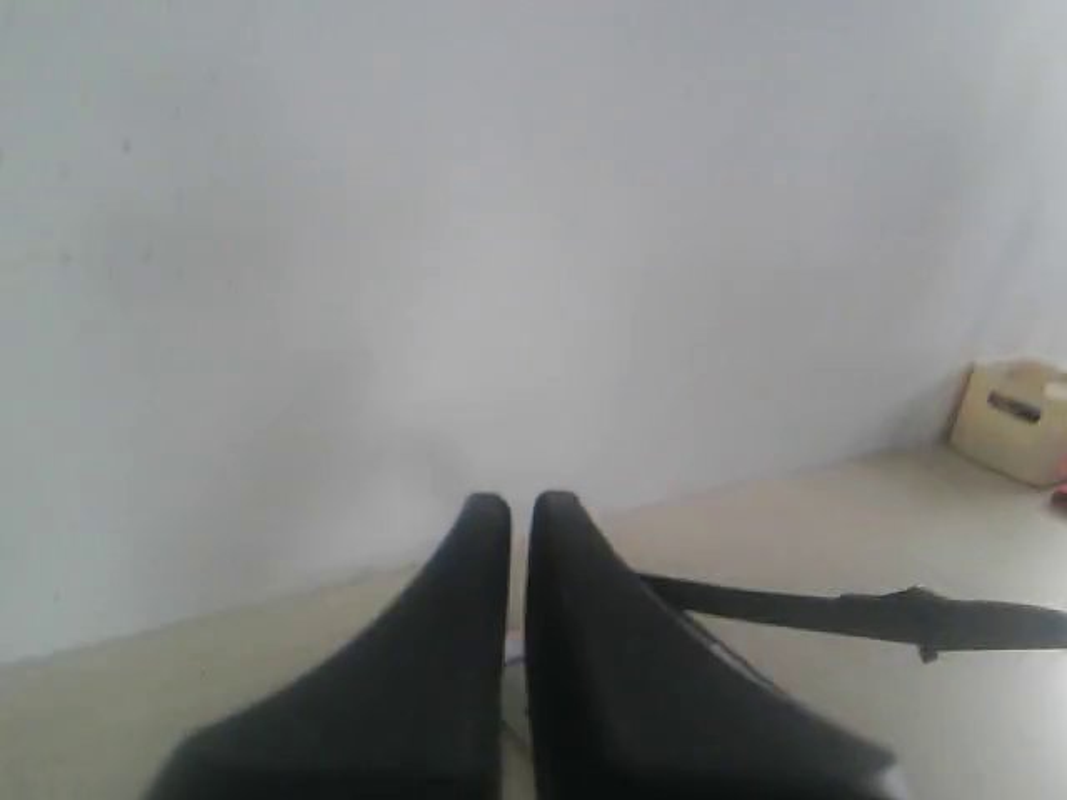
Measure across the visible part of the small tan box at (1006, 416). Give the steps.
Physical size: about 14.5 cm
Edges: (1006, 360), (1006, 477)
Size in the image = 477 - 360 = 117 px
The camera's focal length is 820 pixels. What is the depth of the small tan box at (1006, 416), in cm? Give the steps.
Depth = focal length * physical size / size in the image = 820 * 14.5 / 117 = 101.6 cm
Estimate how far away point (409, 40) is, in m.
0.511
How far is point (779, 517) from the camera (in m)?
0.828
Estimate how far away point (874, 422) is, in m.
0.970
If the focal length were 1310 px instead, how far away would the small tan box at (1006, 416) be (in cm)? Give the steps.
Depth = focal length * physical size / size in the image = 1310 * 14.5 / 117 = 162.4 cm
